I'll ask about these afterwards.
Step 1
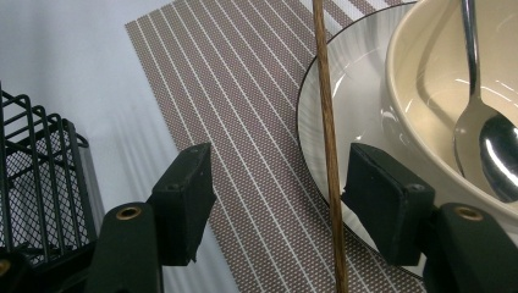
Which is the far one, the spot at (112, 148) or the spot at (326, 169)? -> I think the spot at (112, 148).
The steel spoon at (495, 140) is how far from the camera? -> I'd say 13.1 cm.
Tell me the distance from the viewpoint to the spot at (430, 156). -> That's 9.3 cm.
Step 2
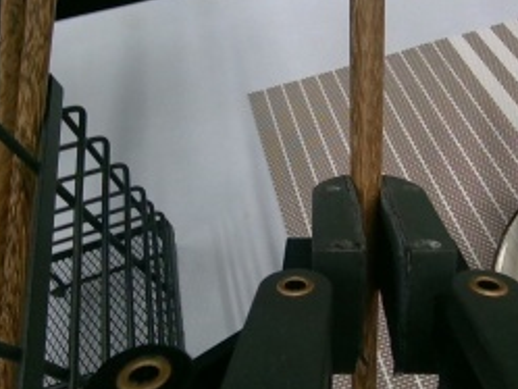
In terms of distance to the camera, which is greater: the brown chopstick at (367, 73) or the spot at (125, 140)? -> The more distant is the spot at (125, 140).
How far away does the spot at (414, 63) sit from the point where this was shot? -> 30.6 cm from the camera.
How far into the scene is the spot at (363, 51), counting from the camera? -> Somewhere near 9.2 cm.
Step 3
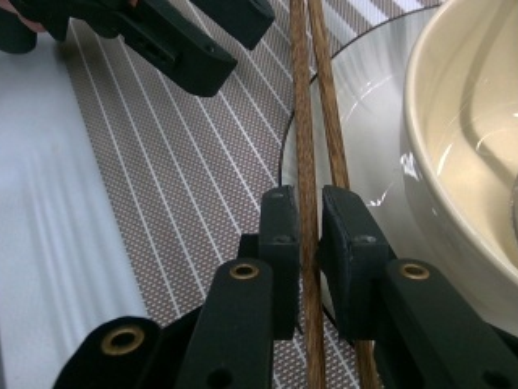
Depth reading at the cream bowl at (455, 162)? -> About 14.0 cm.
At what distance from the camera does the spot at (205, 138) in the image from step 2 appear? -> 31.0 cm.
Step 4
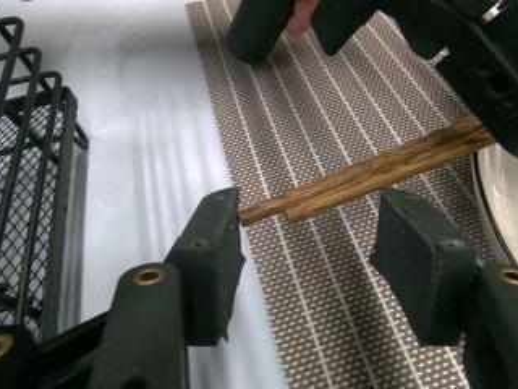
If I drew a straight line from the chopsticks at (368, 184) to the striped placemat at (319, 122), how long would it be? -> Around 7.5 cm, point to point.
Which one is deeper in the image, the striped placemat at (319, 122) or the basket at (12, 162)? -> I think the striped placemat.
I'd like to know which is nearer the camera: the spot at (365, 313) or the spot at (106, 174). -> I'd say the spot at (365, 313).
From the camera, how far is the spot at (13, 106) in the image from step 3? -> About 22.1 cm.
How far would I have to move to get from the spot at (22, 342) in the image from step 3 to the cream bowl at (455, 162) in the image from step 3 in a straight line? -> About 20.0 cm.
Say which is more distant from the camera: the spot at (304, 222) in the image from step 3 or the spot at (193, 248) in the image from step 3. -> The spot at (193, 248) in the image from step 3, by depth.
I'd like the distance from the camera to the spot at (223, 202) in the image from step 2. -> About 27.6 cm.
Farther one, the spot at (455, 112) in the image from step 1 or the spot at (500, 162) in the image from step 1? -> The more distant is the spot at (455, 112) in the image from step 1.
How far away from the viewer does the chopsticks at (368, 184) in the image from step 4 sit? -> 9.6 cm, roughly.
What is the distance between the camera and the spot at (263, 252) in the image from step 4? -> I'd say 13.2 cm.
